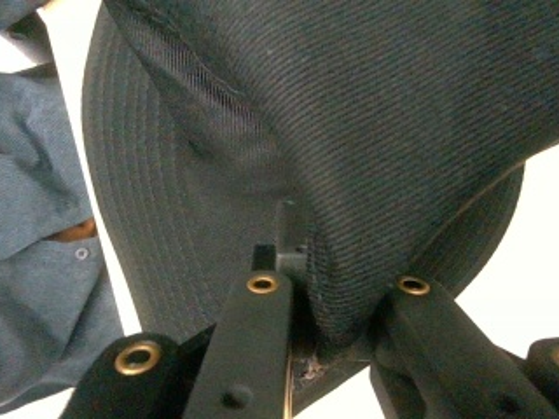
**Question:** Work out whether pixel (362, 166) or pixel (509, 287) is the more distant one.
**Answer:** pixel (509, 287)

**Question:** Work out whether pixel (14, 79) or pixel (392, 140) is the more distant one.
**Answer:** pixel (14, 79)

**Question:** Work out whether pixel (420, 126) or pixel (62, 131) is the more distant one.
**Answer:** pixel (62, 131)

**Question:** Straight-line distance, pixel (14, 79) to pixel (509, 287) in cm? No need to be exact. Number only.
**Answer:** 61

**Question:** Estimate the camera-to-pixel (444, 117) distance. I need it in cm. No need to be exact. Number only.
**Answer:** 7

